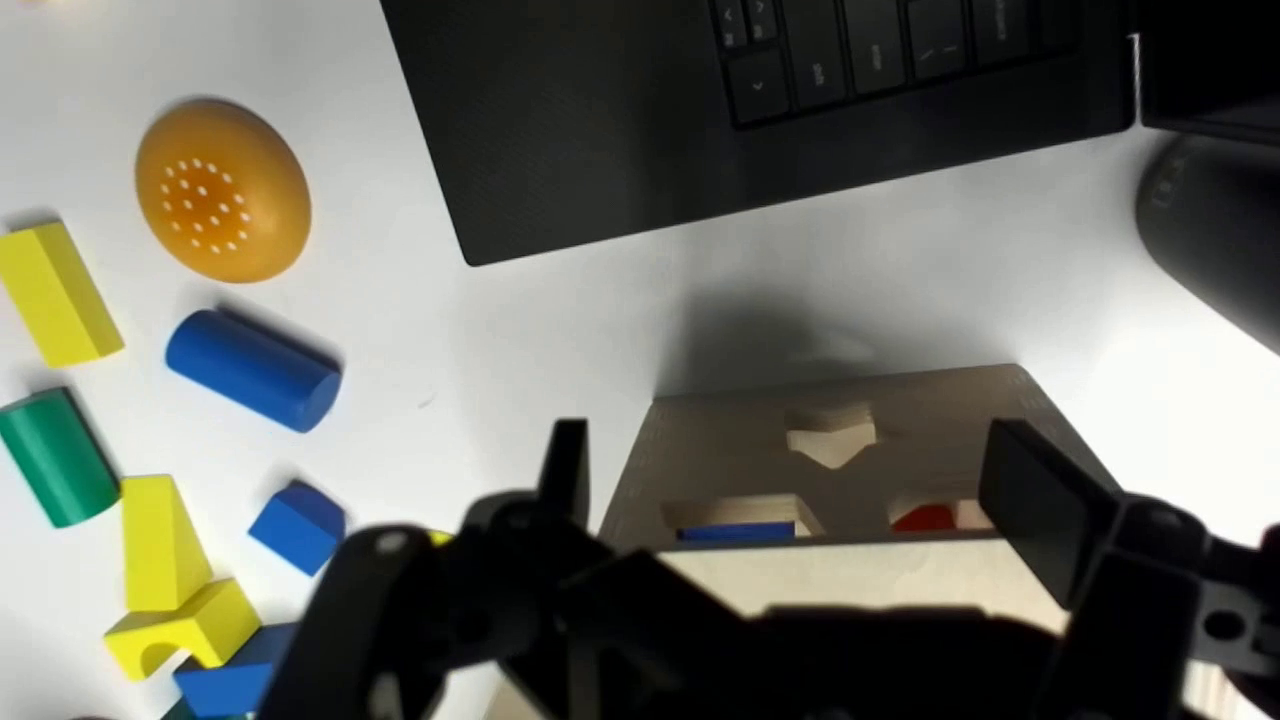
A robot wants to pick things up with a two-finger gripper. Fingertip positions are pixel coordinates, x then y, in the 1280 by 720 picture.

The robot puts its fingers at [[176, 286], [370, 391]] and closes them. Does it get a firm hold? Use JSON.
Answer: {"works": true}

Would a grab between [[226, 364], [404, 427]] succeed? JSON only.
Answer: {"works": false, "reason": "finger_hits_object"}

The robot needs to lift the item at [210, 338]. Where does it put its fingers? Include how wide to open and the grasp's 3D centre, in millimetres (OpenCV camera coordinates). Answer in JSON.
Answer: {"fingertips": [[222, 403], [321, 313]], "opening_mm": 71, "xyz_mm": [-159, -1, 310]}

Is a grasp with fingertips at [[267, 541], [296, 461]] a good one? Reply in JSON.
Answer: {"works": true}

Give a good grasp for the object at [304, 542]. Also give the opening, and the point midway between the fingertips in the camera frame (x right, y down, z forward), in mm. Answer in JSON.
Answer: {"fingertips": [[253, 487], [354, 546]], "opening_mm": 54, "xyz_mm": [-159, 72, 343]}

